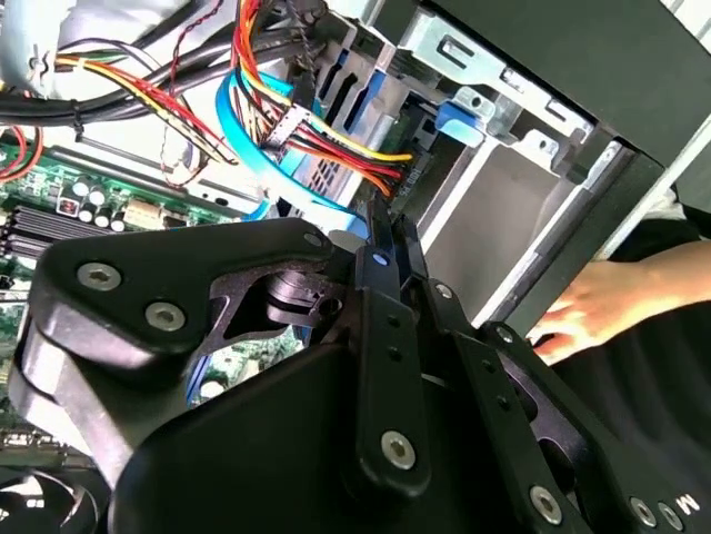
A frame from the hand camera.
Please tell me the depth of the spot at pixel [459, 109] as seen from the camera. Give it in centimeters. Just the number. 15.3
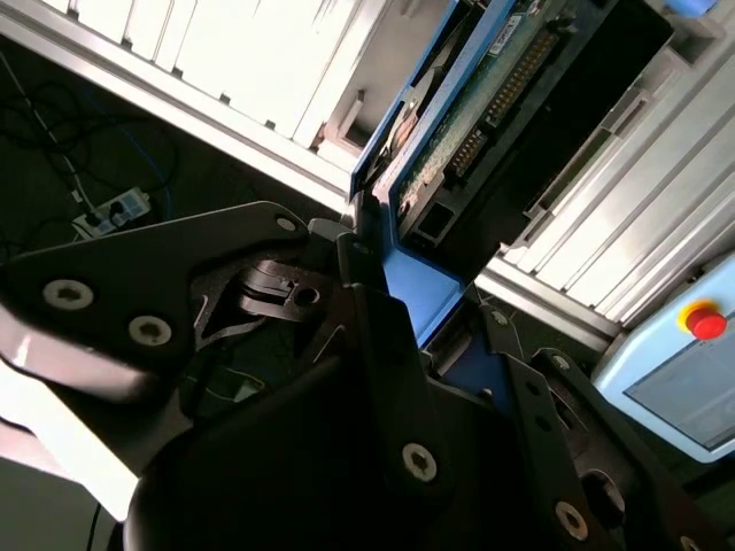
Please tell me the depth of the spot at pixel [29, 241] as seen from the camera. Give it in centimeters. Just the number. 132.2
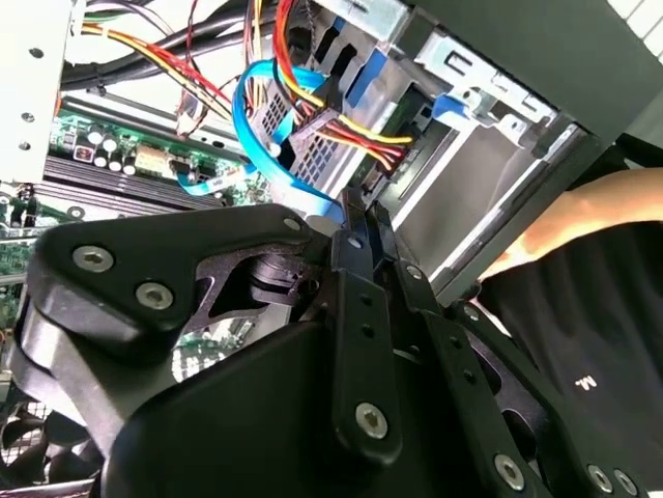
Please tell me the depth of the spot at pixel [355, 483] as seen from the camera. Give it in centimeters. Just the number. 6.2
